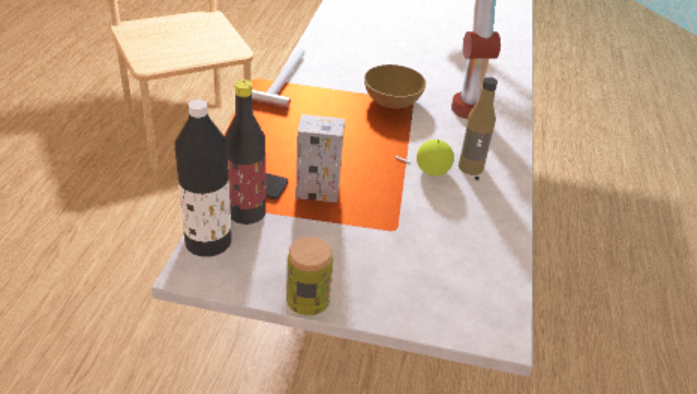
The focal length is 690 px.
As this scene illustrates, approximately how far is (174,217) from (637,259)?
170.1 cm

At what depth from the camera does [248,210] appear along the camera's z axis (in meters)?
1.358

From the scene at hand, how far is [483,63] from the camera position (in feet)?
5.412

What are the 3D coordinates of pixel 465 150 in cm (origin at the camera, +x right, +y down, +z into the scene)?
(26.2, -10.5, 153.1)

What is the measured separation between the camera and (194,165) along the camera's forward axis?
116.6 centimetres

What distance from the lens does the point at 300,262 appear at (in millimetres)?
1137

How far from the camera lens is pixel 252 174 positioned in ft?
4.278

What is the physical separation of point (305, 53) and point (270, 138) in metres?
0.401

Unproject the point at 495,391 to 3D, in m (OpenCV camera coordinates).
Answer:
(0.434, 0.575, 2.033)

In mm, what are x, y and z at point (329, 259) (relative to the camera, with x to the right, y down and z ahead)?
(-32, 104, 1149)

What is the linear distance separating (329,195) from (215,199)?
29.0cm

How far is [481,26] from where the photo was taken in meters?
1.605

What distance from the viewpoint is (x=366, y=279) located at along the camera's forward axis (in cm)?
129.0

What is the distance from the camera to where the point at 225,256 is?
51.57 inches

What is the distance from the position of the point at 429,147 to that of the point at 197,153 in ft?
1.818

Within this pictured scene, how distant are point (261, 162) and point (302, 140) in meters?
0.100

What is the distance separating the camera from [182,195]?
123.0cm

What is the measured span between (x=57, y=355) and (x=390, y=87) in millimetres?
1231
